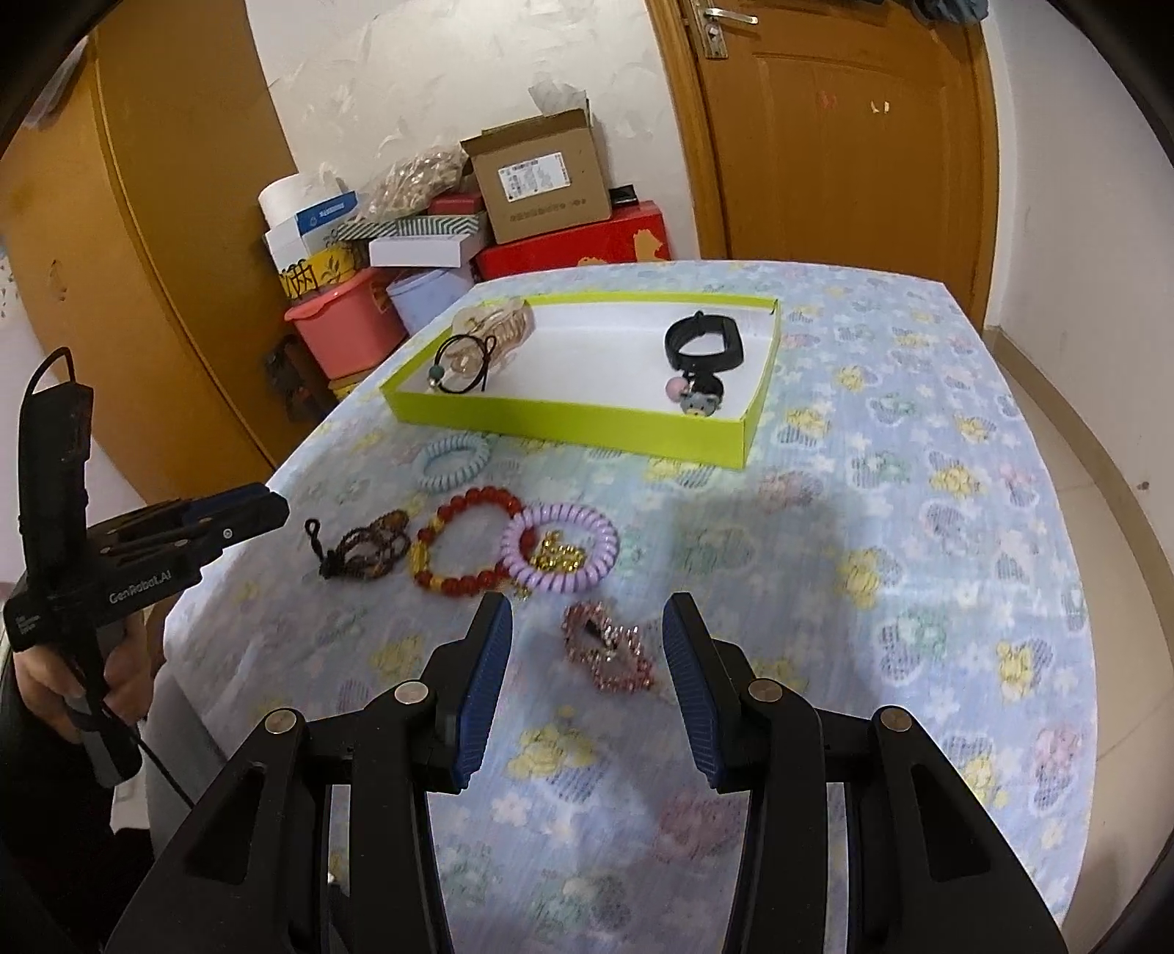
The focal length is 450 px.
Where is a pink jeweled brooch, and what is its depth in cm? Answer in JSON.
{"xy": [607, 645], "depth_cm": 17.7}
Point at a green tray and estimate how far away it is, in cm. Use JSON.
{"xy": [587, 430], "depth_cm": 25.4}
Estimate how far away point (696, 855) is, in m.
0.111
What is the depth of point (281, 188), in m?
0.652
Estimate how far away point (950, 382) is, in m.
0.231
